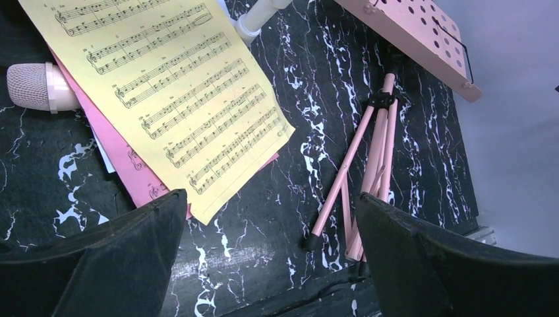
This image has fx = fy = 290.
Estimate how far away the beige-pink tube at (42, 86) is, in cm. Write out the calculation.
Real size ≈ 4.4 cm
Endpoints: (41, 63), (44, 110)
Size in pixels = √((44 − 41)² + (110 − 63)²) = 47 px
Distance from the camera = focal length × real size / size in pixels = 290 × 4.4 / 47 = 27.1 cm
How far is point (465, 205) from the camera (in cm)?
70.4
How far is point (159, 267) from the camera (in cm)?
11.5
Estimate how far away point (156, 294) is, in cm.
11.3
